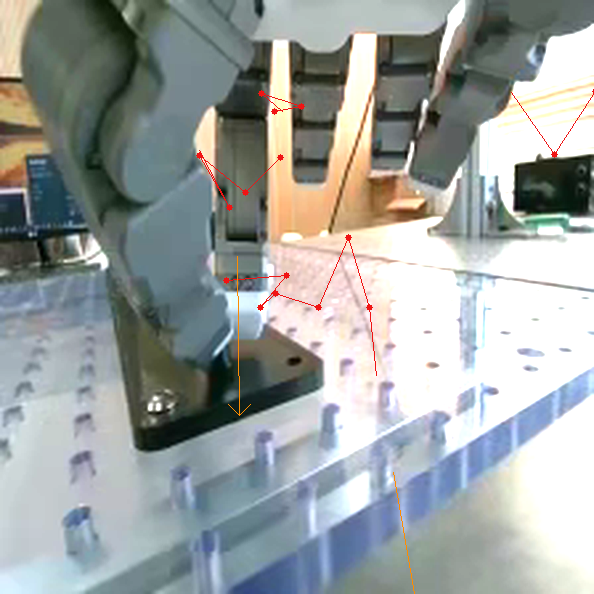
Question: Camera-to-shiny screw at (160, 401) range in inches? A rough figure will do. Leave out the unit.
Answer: 5

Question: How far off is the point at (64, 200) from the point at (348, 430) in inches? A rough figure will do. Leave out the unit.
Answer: 43

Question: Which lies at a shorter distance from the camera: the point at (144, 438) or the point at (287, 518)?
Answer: point at (287, 518)

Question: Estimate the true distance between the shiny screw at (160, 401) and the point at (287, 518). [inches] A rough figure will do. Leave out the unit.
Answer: 2

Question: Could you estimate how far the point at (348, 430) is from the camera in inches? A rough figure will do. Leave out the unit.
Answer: 4

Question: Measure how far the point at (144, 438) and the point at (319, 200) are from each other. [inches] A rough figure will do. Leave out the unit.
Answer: 123

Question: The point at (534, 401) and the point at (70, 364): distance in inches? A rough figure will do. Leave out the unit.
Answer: 8

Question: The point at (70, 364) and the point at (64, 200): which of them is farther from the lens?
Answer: point at (64, 200)

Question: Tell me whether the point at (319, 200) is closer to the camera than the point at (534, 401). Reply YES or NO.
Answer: NO

